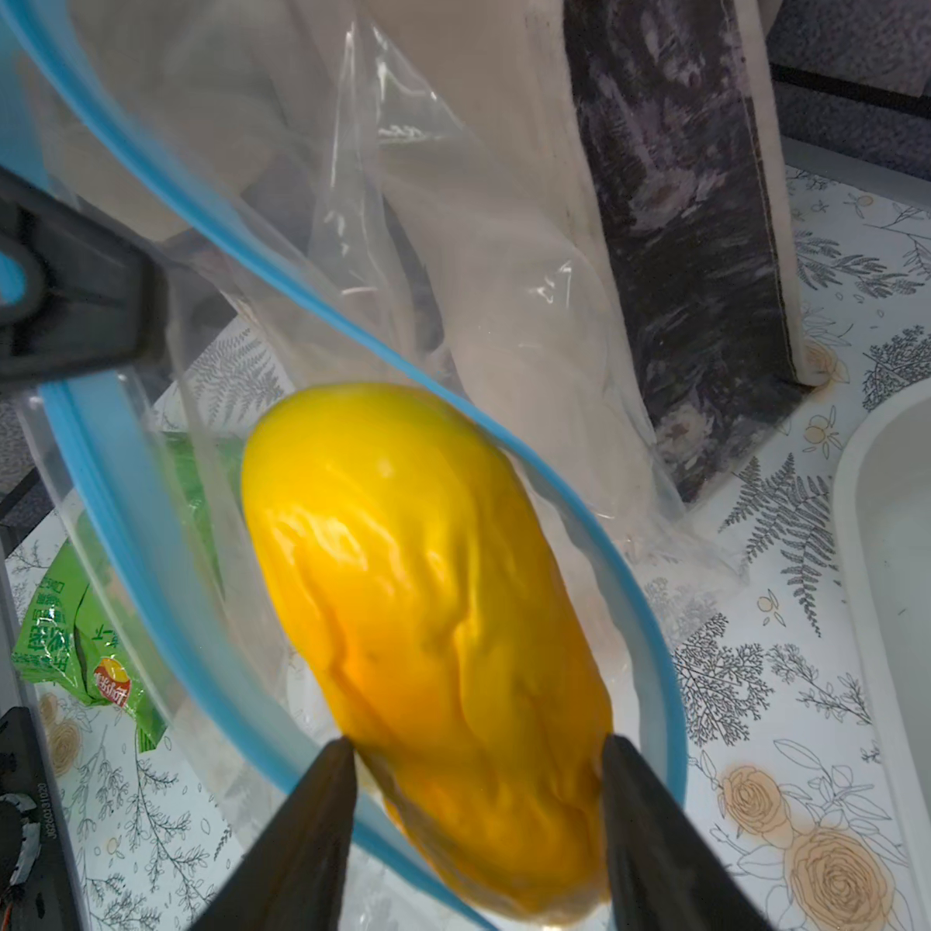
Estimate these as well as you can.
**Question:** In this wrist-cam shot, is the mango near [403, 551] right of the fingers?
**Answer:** no

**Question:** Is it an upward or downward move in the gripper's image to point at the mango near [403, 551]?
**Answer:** up

